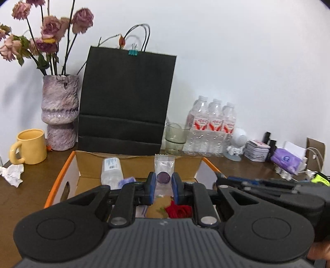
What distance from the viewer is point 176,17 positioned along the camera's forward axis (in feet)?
1.40

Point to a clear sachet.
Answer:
(164,168)

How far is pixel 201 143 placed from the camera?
1.874 feet

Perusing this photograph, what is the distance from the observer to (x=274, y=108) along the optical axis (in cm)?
63.9

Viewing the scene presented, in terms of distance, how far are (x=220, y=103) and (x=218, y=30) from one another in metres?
0.31

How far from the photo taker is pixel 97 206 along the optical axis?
0.221ft

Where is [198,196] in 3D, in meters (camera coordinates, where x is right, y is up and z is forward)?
(0.020, -0.033, 0.083)

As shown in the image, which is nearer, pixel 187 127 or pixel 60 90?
pixel 60 90

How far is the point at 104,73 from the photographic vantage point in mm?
371

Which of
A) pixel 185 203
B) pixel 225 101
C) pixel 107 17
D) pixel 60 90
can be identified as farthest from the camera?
pixel 225 101

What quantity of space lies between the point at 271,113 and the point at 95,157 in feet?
2.60

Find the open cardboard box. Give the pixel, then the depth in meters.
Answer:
(87, 165), 0.321 meters

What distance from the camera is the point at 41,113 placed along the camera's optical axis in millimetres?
455

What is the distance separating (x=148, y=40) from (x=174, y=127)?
331mm

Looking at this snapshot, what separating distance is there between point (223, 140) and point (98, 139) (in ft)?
1.51

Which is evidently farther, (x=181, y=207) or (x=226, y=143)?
(x=226, y=143)

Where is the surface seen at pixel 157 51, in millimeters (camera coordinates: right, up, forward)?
(-25, 298, 469)

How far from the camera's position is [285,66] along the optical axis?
0.57 metres

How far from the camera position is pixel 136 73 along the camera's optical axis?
0.39m
